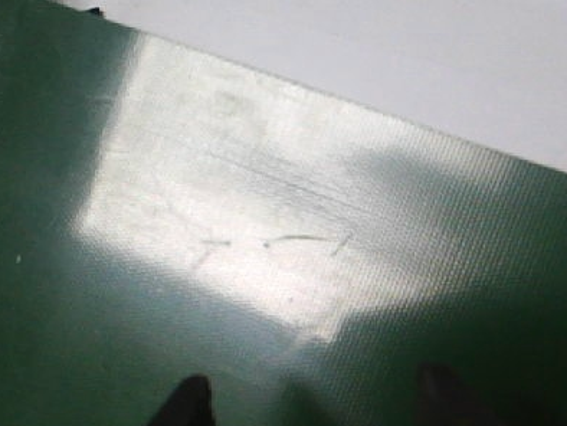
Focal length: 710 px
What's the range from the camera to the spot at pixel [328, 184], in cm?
16.4 centimetres
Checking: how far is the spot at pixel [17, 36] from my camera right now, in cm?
18.5 centimetres
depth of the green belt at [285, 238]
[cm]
16.4 centimetres
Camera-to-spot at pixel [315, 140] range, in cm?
16.6 centimetres
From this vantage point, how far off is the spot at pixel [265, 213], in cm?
16.6 centimetres
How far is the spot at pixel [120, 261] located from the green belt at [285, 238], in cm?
4.0 centimetres
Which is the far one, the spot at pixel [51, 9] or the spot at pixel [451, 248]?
the spot at pixel [51, 9]
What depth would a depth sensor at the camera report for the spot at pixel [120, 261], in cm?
17.1 centimetres
